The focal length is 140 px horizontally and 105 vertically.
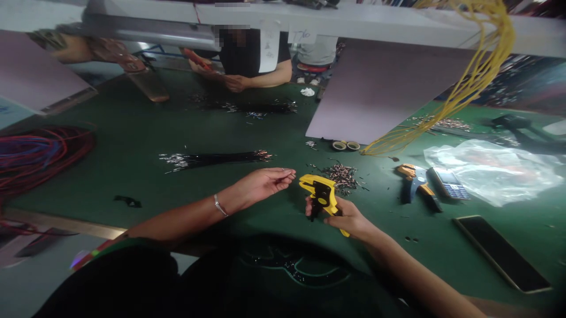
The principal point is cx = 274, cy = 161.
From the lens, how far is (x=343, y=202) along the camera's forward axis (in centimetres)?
27.6

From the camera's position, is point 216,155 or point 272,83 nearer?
point 216,155

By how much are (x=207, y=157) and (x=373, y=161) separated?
53.7 cm

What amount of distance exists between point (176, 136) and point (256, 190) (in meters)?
0.430

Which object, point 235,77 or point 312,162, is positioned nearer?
point 312,162

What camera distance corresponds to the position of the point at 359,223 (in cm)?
24.3

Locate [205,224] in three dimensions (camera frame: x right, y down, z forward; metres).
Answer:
(-0.128, 0.157, 0.261)

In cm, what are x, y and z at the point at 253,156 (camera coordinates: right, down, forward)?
(-6.7, -1.7, 44.2)

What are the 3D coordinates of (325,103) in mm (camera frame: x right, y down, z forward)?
(134, -201, 371)

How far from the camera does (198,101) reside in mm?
609

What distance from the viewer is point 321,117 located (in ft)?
1.383

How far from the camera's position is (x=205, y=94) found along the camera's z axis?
644mm

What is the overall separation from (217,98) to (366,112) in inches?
23.64

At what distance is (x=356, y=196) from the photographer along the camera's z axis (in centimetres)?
38.3

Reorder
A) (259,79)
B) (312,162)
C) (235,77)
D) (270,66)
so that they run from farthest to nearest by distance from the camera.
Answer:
(259,79), (235,77), (312,162), (270,66)

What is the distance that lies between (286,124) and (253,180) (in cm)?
37.3

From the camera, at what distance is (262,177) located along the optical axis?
0.282 metres

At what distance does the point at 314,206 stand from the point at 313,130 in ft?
1.056

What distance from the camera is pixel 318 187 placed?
25.5 cm

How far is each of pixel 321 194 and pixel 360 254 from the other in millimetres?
218

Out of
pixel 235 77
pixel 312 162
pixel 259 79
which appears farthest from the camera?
pixel 259 79

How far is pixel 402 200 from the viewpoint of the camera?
0.384 metres
